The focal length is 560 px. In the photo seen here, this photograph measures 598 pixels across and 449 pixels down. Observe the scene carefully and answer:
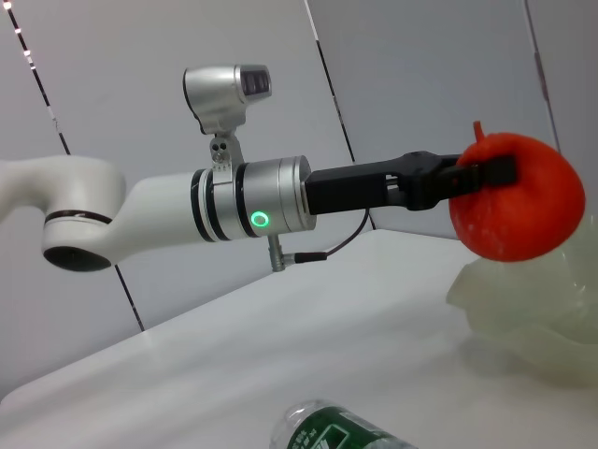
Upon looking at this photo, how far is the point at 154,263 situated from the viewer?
81.8cm

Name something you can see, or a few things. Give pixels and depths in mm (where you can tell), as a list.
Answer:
- orange (519, 210): 369 mm
- plate (523, 318)

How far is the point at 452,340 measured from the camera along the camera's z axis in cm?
50.1

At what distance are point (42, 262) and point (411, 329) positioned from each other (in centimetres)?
50.3

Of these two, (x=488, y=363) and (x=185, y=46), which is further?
(x=185, y=46)

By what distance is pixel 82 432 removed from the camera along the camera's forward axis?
55.6cm

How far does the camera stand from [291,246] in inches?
35.40

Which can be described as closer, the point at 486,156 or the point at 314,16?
the point at 486,156

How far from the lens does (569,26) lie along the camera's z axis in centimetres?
49.8

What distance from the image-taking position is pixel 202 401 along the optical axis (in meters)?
0.54

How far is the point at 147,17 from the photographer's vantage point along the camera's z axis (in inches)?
30.58

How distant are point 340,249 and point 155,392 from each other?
39.5 centimetres

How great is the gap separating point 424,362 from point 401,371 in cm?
2.1

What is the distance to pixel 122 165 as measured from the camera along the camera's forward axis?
78.5 cm

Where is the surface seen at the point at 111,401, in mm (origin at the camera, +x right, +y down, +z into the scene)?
(-205, 186, 605)

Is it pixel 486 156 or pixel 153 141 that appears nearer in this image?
pixel 486 156

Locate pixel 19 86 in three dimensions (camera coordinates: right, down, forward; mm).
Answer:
(-364, -177, 728)

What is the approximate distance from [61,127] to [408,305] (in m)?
0.50
